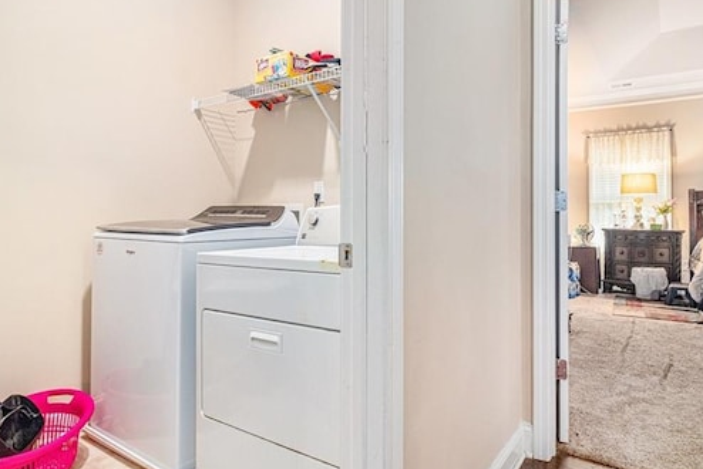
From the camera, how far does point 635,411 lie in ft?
7.07

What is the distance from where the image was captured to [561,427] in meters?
1.87

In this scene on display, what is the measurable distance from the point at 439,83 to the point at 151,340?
4.52 ft

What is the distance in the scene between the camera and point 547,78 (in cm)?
171

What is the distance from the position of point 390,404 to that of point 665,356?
2920 mm

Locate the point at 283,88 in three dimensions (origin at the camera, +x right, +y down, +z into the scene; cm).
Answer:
(-34, -75, 226)

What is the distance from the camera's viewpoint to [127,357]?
1831 millimetres

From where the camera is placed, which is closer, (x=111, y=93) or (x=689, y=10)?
(x=111, y=93)

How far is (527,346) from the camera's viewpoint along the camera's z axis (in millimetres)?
1808

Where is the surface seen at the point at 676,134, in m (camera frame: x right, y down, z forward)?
(4.03, -1.24, 5.23)

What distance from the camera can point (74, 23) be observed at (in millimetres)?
2135

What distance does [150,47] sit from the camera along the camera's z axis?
2406 mm

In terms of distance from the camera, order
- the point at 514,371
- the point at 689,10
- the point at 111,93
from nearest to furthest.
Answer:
the point at 514,371
the point at 111,93
the point at 689,10

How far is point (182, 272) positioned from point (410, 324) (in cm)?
93

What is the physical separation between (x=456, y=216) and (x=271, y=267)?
0.55 meters

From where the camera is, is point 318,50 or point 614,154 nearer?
point 318,50

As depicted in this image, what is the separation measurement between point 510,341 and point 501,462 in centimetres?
42

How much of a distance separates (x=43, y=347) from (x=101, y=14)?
1.61 metres

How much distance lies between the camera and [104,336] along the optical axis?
1956 millimetres

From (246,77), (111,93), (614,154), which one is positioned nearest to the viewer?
(111,93)

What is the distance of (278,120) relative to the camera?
2.60 metres

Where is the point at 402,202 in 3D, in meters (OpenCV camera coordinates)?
(0.12, -0.08, 1.03)

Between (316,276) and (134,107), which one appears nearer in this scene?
(316,276)
